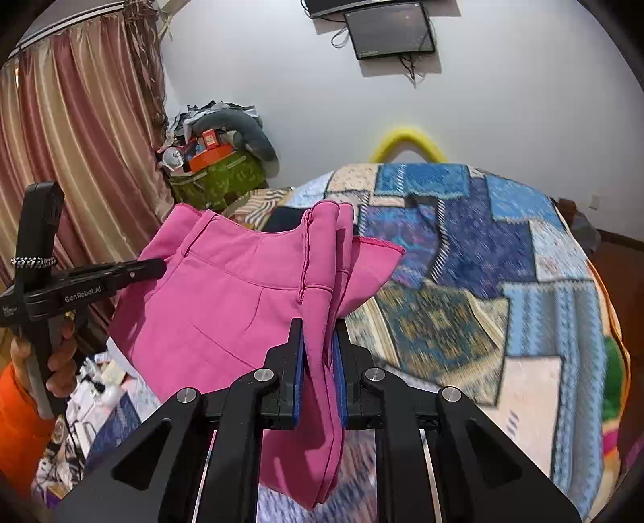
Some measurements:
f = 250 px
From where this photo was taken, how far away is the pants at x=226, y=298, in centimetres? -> about 16.3 centimeters
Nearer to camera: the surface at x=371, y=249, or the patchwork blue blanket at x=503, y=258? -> the surface at x=371, y=249
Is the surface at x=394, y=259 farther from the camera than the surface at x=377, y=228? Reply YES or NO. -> NO
